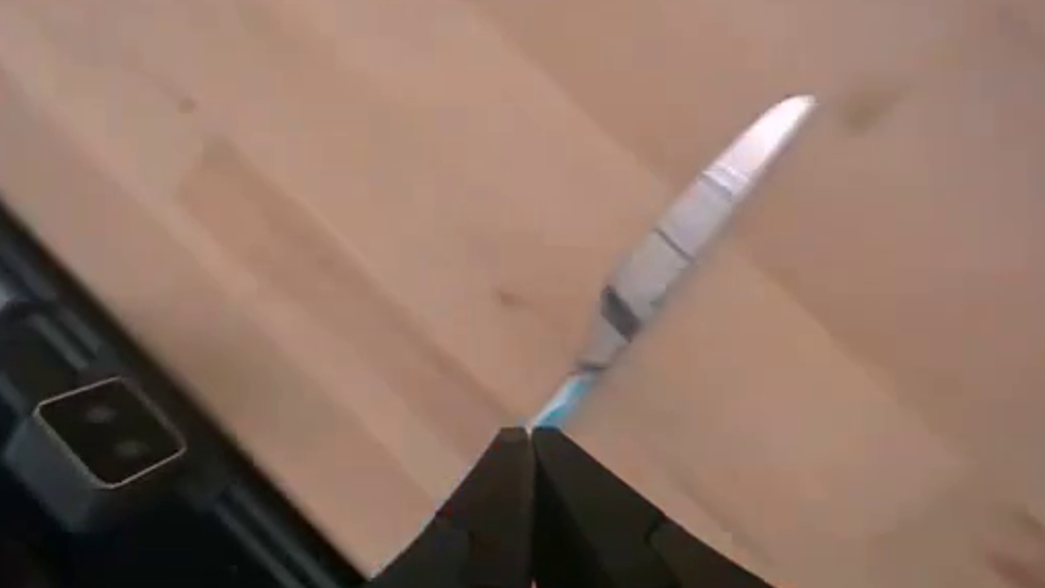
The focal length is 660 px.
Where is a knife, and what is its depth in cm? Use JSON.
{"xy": [654, 267], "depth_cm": 21.7}
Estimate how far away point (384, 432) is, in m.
0.255
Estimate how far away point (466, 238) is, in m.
0.232
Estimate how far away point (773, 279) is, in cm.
20.9
